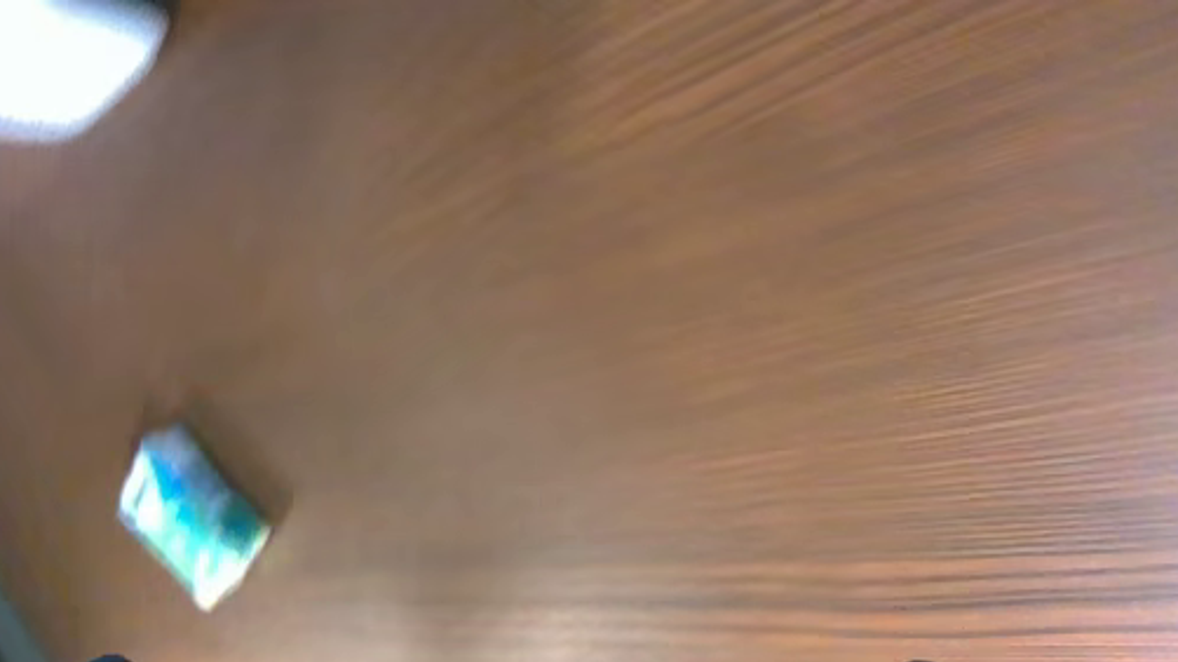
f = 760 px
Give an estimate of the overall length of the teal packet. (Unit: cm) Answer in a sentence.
The overall length of the teal packet works out to 7.9 cm.
